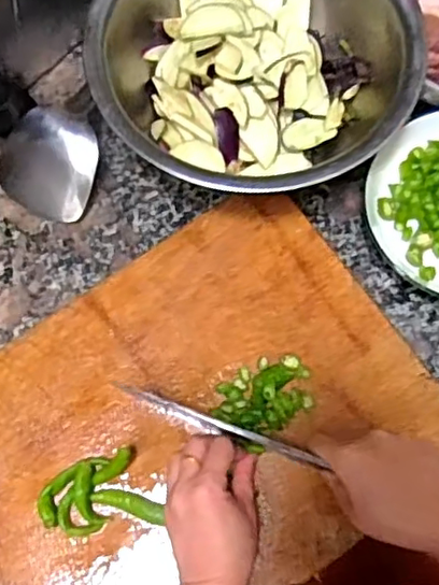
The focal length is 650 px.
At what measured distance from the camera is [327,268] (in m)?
0.56

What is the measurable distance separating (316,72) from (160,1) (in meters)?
0.17

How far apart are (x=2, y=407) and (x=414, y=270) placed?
0.36 meters

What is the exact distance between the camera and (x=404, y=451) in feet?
1.30

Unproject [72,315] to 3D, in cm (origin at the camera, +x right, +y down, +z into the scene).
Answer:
(-12.4, 2.0, 54.9)

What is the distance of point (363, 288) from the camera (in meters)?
0.56

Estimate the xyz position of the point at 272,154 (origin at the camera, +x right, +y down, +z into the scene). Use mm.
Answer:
(46, -119, 573)

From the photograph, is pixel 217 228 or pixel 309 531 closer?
pixel 309 531

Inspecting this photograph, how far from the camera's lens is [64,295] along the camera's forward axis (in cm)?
57.4

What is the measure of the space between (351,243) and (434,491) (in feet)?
0.86

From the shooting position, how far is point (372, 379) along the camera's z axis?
20.98 inches

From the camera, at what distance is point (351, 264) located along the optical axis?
0.58 metres

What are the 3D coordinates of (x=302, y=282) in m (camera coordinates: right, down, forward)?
(0.071, -0.008, 0.558)

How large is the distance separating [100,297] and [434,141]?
1.075 ft

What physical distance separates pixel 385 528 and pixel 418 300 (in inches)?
9.51

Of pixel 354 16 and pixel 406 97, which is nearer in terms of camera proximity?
pixel 406 97

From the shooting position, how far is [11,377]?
1.752 feet

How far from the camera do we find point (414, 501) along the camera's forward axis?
0.38 m

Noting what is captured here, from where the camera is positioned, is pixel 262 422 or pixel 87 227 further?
pixel 87 227

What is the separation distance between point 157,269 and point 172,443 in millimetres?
148

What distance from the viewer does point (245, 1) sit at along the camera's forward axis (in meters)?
0.62
